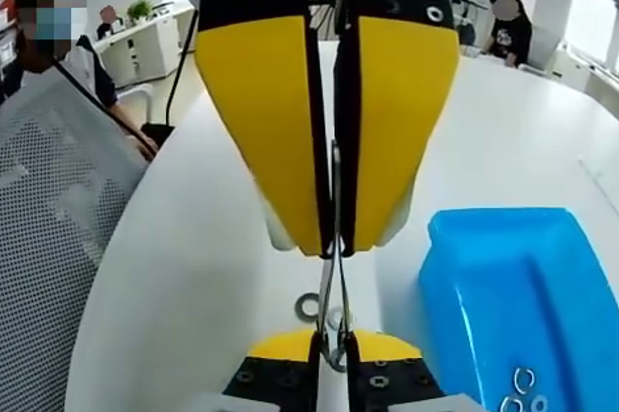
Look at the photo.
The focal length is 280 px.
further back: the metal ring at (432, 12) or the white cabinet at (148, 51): The white cabinet
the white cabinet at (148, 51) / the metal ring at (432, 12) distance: 356 centimeters
